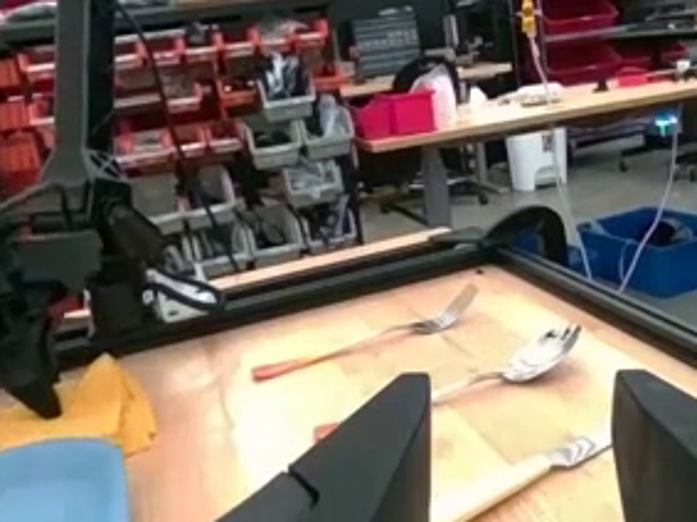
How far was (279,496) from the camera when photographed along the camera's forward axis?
71 millimetres

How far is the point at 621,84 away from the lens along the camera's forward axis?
115.74 inches

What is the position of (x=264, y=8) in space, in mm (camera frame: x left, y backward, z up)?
(226, -2272, 705)

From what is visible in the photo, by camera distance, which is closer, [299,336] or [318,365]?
[318,365]

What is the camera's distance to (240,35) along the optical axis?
2.268 meters

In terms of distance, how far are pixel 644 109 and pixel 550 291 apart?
2103 mm

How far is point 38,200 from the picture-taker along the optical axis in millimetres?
660

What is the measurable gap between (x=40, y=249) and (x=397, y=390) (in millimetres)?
553

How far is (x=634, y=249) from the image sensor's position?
2833 mm

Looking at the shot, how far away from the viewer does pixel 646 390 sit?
0.307 ft

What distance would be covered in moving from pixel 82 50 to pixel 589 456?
54.2 centimetres

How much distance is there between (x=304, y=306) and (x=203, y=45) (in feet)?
5.351

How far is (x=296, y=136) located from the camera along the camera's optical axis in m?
2.276

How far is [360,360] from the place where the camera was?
645 mm

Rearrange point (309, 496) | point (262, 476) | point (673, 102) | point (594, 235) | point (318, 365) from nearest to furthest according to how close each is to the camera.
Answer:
point (309, 496)
point (262, 476)
point (318, 365)
point (673, 102)
point (594, 235)

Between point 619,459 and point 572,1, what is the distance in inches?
152.96

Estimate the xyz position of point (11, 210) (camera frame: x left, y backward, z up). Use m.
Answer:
(0.244, -0.614, 0.037)

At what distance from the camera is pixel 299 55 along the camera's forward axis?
226.0cm

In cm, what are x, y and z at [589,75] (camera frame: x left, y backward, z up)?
(-108.5, -347.4, 83.2)

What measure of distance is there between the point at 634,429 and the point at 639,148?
451.3 cm

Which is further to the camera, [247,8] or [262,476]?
[247,8]

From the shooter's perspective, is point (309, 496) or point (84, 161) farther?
point (84, 161)

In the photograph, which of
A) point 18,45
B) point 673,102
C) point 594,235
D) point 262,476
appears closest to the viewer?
point 262,476
